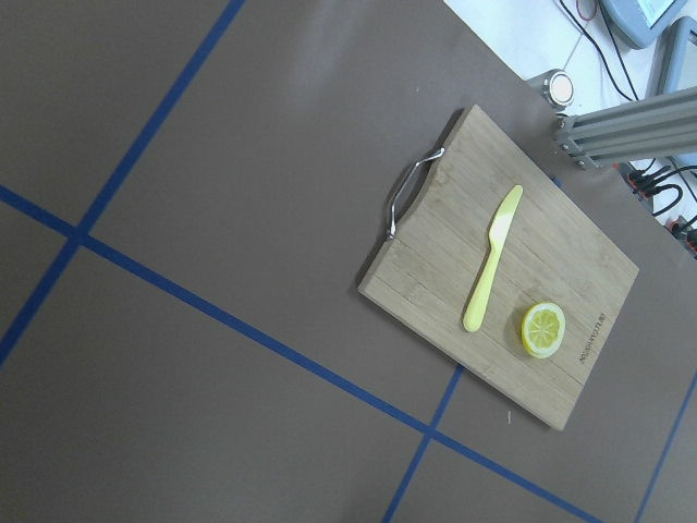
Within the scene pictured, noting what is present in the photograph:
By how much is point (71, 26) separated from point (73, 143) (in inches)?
3.64

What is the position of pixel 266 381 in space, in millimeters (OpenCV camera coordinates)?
(-79, 112, 482)

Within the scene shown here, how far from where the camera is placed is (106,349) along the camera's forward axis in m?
0.424

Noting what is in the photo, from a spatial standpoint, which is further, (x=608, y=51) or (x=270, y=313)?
(x=608, y=51)

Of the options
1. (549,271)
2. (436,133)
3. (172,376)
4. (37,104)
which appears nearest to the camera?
(37,104)

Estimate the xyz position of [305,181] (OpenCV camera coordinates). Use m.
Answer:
(-0.042, -0.080, 0.489)

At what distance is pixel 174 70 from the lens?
1.432ft

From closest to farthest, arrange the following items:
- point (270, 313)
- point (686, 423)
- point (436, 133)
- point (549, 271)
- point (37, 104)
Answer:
point (37, 104) → point (270, 313) → point (436, 133) → point (549, 271) → point (686, 423)

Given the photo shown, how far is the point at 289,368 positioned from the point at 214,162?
8.09 inches

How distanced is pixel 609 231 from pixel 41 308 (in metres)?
0.643

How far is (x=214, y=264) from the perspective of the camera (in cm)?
45.7

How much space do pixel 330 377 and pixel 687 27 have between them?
32.58 inches

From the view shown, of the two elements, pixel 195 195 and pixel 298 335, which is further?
pixel 298 335

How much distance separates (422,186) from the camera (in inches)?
21.17

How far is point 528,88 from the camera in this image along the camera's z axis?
593 millimetres

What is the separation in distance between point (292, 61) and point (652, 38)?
2.086ft

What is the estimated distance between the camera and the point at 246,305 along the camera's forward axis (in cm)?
47.1

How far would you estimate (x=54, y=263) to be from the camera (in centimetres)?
40.6

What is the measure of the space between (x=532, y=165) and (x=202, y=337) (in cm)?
40.9

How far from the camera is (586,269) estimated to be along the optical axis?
62.9 cm

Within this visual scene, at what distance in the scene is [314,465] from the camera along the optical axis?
19.94 inches

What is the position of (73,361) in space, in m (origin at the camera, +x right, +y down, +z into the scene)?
(-0.226, 0.079, 0.415)

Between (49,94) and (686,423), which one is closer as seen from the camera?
(49,94)
